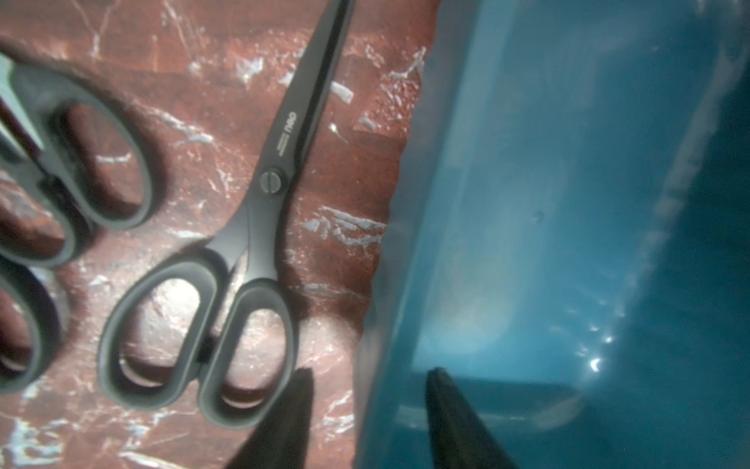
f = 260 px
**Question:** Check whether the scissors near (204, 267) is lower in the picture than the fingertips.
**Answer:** Nope

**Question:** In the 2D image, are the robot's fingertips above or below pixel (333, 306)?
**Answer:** Below

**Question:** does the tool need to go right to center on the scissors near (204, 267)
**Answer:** Nope

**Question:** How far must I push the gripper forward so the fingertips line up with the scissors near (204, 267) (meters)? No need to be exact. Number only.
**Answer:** 0.02

